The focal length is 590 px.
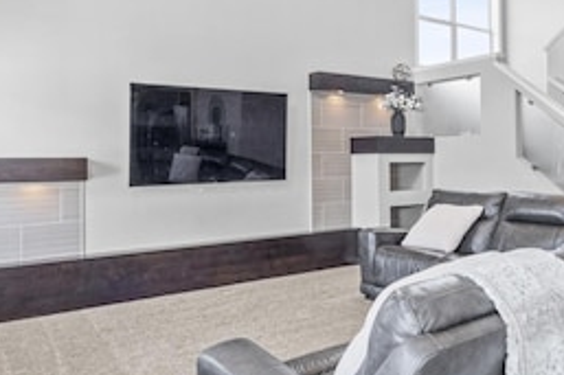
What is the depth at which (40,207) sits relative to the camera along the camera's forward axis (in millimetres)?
4872

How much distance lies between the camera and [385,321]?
4.64 feet

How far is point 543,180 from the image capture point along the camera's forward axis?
5630mm

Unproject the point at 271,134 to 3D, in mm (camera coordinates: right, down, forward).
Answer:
(-80, -569, 6093)

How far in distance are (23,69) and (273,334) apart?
2.89 meters

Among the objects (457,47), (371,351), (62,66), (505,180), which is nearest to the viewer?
(371,351)

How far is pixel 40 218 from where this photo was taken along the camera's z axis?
4880 mm

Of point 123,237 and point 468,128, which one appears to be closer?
point 123,237

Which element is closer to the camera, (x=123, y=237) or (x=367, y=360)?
(x=367, y=360)

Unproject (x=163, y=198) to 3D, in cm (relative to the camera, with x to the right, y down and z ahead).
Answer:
(-104, 7, 551)

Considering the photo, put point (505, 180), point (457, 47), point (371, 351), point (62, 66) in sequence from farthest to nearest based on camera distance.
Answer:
point (457, 47), point (505, 180), point (62, 66), point (371, 351)

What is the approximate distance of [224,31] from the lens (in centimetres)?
583

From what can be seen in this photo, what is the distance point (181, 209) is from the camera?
18.4ft

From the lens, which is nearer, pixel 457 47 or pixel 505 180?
pixel 505 180

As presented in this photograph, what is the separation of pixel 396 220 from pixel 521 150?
1637mm

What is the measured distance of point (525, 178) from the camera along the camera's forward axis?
5775 millimetres

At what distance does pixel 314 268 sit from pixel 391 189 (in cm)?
135

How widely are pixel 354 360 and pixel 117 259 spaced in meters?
3.66

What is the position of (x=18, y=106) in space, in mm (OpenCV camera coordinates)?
(-2049, -668, 4837)

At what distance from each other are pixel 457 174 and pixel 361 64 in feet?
5.65

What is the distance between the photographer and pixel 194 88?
562cm

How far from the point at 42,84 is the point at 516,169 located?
4512 mm

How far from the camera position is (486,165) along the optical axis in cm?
618
